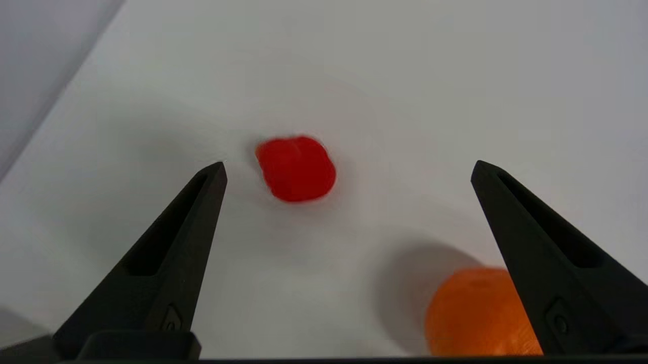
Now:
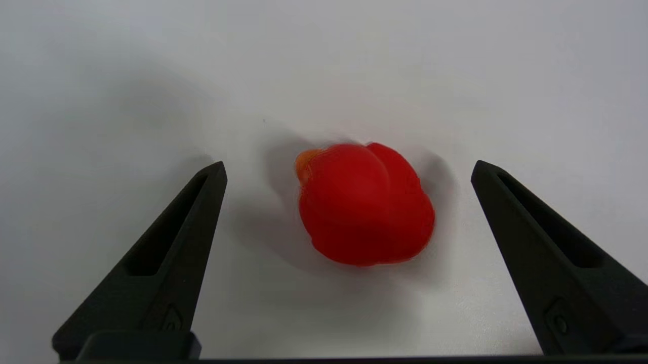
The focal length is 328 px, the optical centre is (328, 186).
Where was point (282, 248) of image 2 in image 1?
[265, 203]
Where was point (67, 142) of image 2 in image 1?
[142, 154]
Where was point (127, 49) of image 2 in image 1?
[169, 97]
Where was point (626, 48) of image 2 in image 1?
[474, 57]
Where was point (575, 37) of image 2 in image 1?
[441, 54]
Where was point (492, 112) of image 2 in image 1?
[387, 109]
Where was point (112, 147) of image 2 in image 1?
[166, 155]
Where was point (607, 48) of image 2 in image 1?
[461, 59]
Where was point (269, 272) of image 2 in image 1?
[258, 217]
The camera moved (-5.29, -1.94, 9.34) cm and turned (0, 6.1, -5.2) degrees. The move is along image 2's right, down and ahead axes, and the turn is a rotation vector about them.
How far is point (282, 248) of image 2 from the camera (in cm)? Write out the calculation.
In image 1: (265, 203)
Lens distortion: small
Corrected for the turn = (265, 203) rotated by (0, -6.1, 5.2) degrees = (227, 196)
Disparity in x = 227 − 282 = -55 px
Pixels from centre = 227 − 328 = -101 px
Depth = (focal length × move right − pixels from centre × move ahead) / disparity = (328 × (-5.29) − (-101) × 9.34) / (-55) = (-1735.12 − (-943.34)) / (-55) = -791.78 / (-55) = 14.4 cm
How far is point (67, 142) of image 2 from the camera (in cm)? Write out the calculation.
In image 1: (142, 154)
Lens distortion: small
Corrected for the turn = (142, 154) rotated by (0, -6.1, 5.2) degrees = (97, 132)
Disparity in x = 97 − 67 = 30 px
Pixels from centre = 97 − 328 = -231 px
Depth = (focal length × move right − pixels from centre × move ahead) / disparity = (328 × (-5.29) − (-231) × 9.34) / 30 = (-1735.12 − (-2157.54)) / 30 = 422.42 / 30 = 14.1 cm
